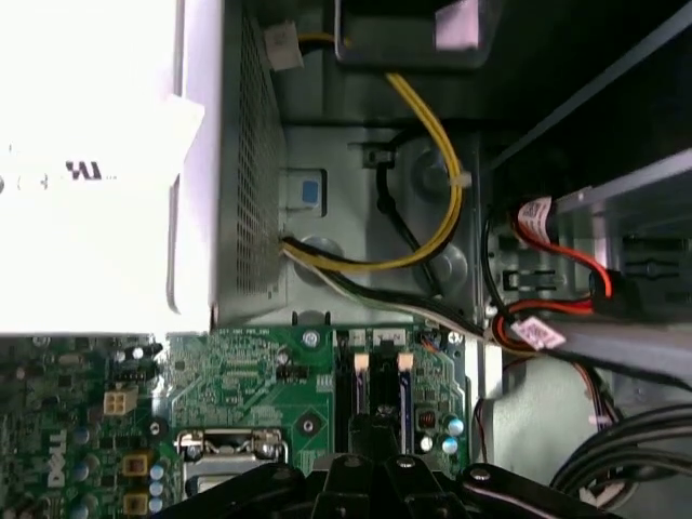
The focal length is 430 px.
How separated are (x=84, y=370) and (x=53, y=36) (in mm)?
179

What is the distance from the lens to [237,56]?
9.4 cm

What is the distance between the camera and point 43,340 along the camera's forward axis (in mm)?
209

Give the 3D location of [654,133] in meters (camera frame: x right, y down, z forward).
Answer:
(0.087, -0.037, 0.119)

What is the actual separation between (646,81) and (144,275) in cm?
14.1

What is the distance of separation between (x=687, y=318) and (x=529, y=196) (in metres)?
0.142

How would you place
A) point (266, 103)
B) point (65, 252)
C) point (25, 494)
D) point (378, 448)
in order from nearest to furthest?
point (65, 252) → point (378, 448) → point (266, 103) → point (25, 494)

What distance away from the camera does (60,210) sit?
7.6 centimetres

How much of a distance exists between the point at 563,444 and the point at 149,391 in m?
0.225

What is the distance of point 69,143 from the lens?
77mm

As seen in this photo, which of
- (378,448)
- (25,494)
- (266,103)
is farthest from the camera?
(25,494)

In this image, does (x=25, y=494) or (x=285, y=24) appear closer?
(x=285, y=24)

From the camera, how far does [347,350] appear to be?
0.705 ft

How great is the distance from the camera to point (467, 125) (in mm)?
232

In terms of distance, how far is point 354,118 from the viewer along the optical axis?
0.227 meters

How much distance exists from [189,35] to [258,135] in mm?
52

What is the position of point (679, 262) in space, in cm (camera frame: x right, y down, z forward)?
(18.6, -0.2, 23.5)

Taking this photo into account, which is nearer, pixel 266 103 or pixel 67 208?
pixel 67 208

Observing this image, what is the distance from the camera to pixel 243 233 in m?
0.104

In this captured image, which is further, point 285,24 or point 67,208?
point 285,24

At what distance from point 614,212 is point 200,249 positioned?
0.159 meters

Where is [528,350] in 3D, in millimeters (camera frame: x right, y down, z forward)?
(86, 40, 200)

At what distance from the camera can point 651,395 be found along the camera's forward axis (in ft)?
0.555
